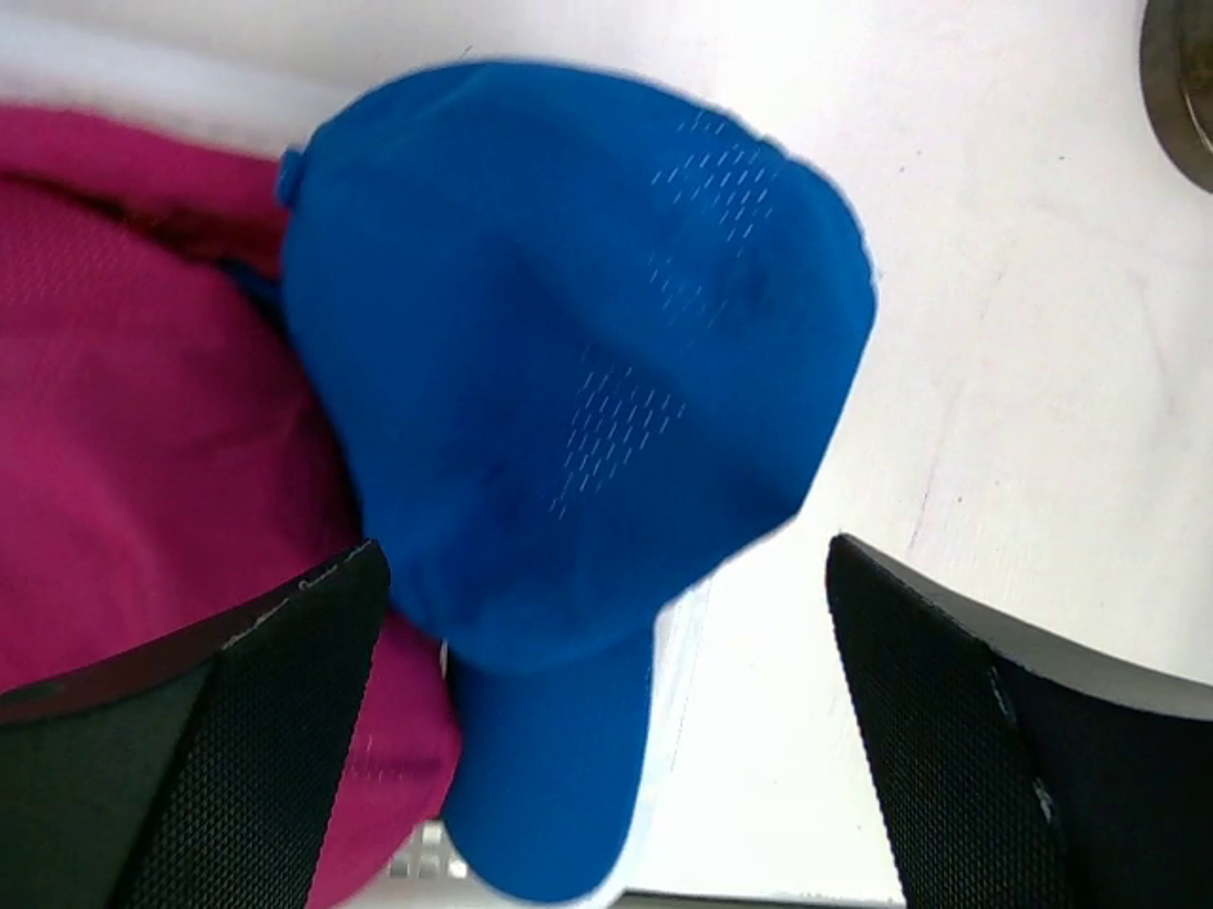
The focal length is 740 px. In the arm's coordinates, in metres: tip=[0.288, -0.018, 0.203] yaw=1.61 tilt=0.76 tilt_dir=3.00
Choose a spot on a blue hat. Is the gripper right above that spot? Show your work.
Blue hat: pixel (579, 311)
Going straight down, the gripper lands at: (592, 530)
Gap right in the picture ≈ -0.003 m
Gap up in the picture ≈ 0.047 m
Picture right, in the arm's axes = (cos(yaw), sin(yaw)) = (cos(1.61), sin(1.61)) = (-0.039, 0.999)
Picture up, in the arm's axes = (-sin(yaw), cos(yaw)) = (-0.999, -0.039)
Move = gap right * picture right + gap up * picture up = -0.003 * (-0.039, 0.999) + 0.047 * (-0.999, -0.039) = (-0.047, -0.005) m
New position = tip + move = (0.288, -0.018) + (-0.047, -0.005) = (0.241, -0.023) m
Length of the move = sqrt((-0.047)^2 + (-0.005)^2) = 0.047 m
Lined up (within 0.02 m)? 0.047 >= 0.02, so no
